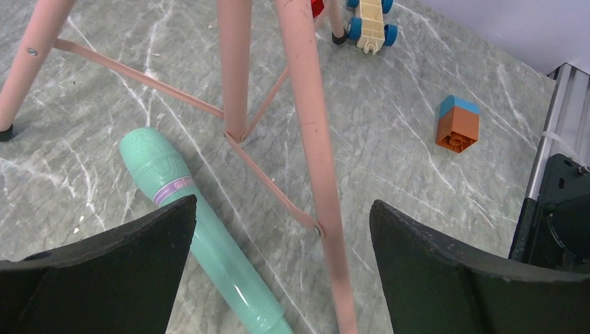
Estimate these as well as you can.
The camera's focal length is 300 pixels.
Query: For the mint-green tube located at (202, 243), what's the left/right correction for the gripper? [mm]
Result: 69 millimetres left
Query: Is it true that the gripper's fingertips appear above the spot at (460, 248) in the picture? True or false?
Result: true
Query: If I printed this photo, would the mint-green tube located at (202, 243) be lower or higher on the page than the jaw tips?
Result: lower
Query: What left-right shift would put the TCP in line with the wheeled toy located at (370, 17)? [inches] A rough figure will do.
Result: 4 inches right
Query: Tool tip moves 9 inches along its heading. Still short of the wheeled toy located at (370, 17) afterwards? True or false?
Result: true
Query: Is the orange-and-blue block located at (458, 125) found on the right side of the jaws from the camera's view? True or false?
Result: true
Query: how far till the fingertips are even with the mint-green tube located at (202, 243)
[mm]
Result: 26 millimetres
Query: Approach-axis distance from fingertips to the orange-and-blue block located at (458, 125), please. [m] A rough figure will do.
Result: 0.17 metres
